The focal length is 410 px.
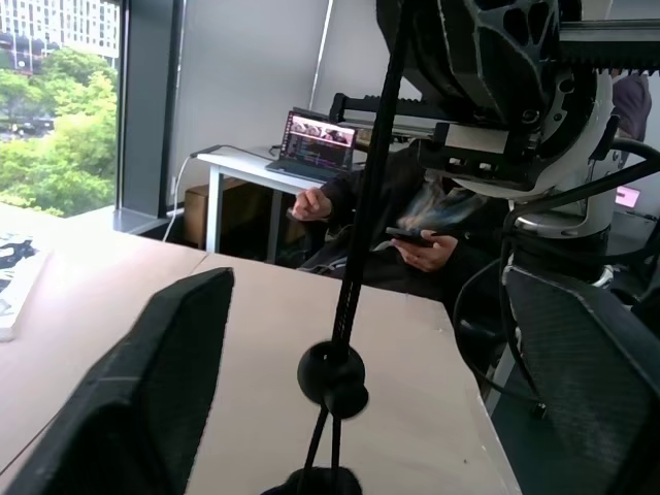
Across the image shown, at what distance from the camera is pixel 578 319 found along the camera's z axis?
73mm

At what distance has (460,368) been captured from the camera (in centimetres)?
49.8

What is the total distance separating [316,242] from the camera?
3.484ft

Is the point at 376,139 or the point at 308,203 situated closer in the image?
the point at 376,139

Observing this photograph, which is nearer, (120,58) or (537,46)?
(537,46)

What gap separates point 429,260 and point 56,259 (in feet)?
2.203

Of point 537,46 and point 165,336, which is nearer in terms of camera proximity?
point 165,336

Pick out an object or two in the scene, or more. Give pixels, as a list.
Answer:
- cord [362,195]
- person [411,221]

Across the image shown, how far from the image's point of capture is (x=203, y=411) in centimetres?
8.4

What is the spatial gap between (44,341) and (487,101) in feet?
1.486

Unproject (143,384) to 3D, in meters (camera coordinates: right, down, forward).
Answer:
(-0.028, 0.020, 0.060)

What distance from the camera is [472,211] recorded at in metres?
0.937

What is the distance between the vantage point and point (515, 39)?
100 millimetres

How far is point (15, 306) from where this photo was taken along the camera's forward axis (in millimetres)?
430

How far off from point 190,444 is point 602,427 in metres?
0.073

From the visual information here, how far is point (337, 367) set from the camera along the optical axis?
117 millimetres

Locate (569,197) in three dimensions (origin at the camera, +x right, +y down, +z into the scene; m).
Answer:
(0.128, -0.028, 0.217)

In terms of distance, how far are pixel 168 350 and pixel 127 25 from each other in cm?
163.3
